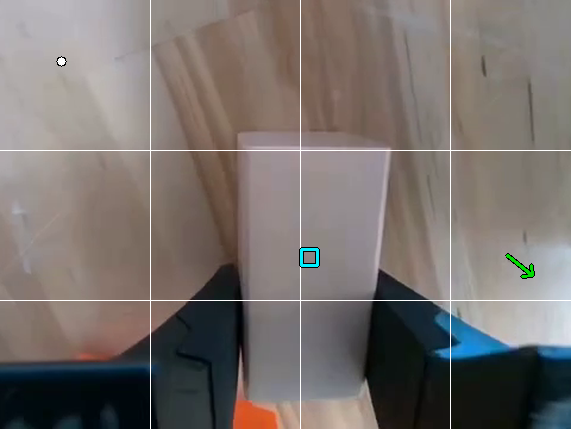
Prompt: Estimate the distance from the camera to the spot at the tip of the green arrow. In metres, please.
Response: 0.138 meters

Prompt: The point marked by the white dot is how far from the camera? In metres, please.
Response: 0.089 meters

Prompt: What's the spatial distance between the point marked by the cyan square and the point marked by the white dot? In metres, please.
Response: 0.075 meters

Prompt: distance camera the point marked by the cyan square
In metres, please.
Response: 0.082 meters

